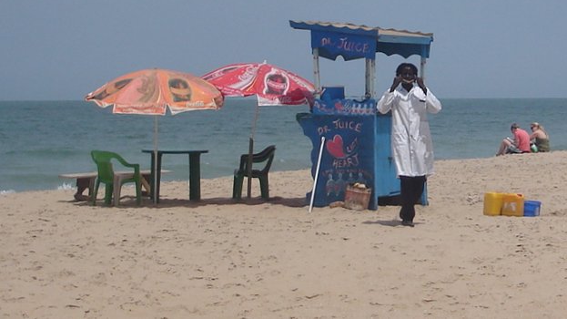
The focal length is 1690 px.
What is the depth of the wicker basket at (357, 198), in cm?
1884.4
